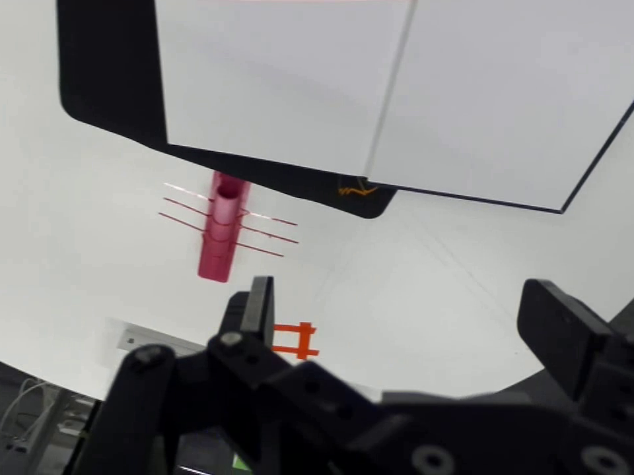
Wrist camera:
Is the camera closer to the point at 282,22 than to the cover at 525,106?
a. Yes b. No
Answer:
a
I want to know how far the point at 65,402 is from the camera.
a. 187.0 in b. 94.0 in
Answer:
b
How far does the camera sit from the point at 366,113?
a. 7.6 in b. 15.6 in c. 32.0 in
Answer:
b
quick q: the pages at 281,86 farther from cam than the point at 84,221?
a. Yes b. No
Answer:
b
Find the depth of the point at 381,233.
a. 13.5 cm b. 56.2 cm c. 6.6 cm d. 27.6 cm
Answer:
b
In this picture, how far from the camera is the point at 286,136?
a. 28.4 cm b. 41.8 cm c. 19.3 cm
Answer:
b
